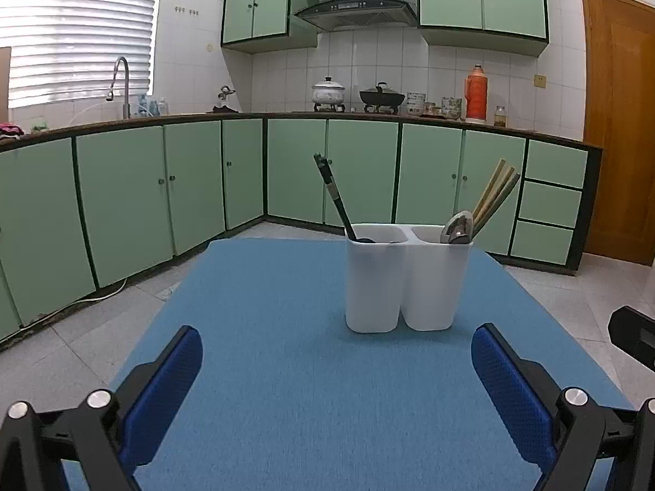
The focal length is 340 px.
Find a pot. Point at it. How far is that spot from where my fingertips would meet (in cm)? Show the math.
Where the fingertips would meet: pixel (336, 319), depth ≈ 13.1 cm
Pot: pixel (325, 92), depth ≈ 211.6 cm
Ahead = object depth − fingertip depth = 211.6 − 13.1 = 198.5 cm
Right of the fingertips ≈ -7.4 cm
Down from the fingertips ≈ -97.2 cm
Straight-line distance = √(ahead² + right² + down²) = √(198.5² + (-7.4)² + (-97.2)²) = 221.1 cm
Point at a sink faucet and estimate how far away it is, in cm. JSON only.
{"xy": [119, 59], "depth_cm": 130.2}
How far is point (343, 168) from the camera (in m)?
2.031
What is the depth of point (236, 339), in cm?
37.1
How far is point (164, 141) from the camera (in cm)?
142.3
